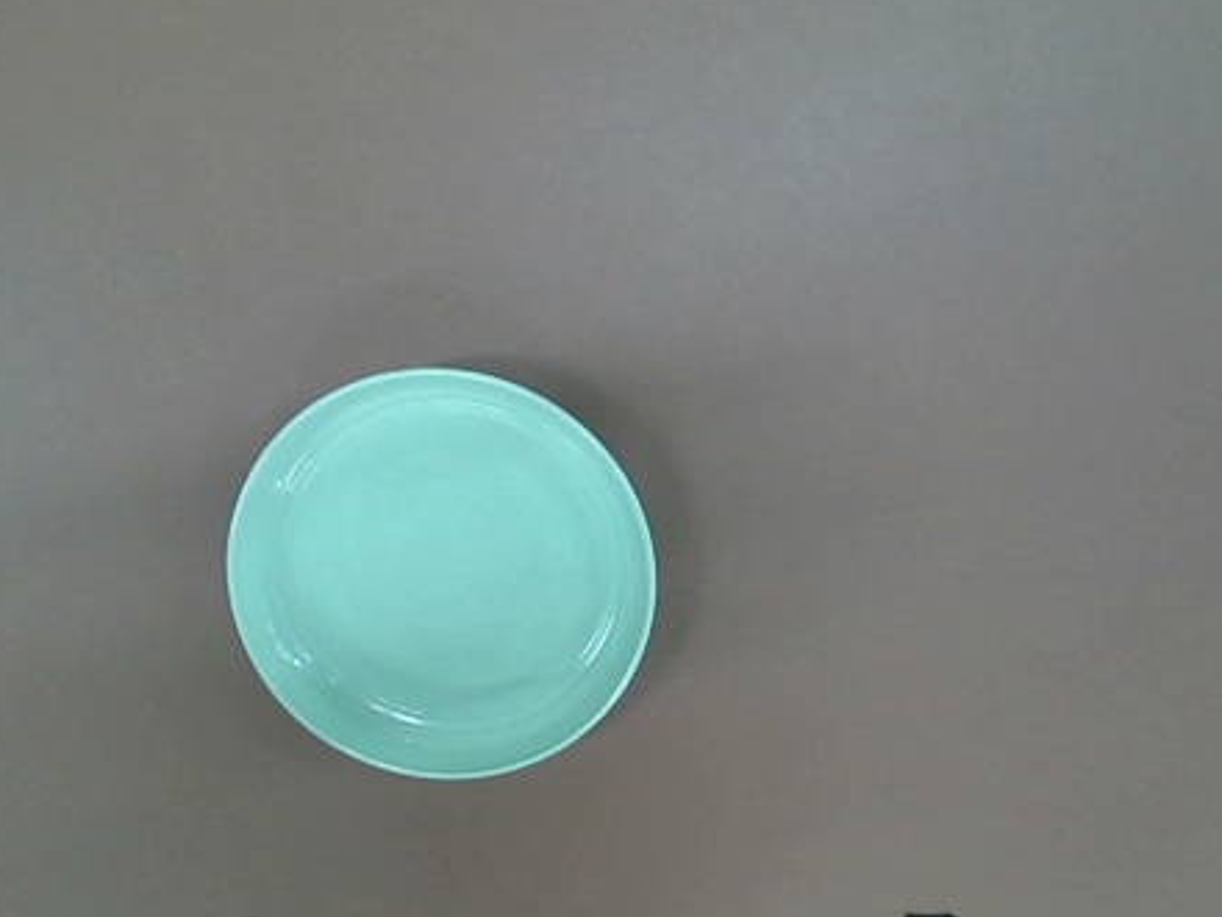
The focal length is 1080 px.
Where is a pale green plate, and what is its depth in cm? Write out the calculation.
Location: (445, 573)
Edges: (291, 423), (593, 726)
Size in the image = √((593 − 291)² + (726 − 423)²) = 428 px
Physical size ≈ 19.8 cm
Depth = focal length × physical size ÷ size in the image = 1080 × 19.8 ÷ 428 = 50.0 cm
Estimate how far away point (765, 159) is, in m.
0.473
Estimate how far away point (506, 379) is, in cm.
49.8
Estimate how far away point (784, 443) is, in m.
0.505
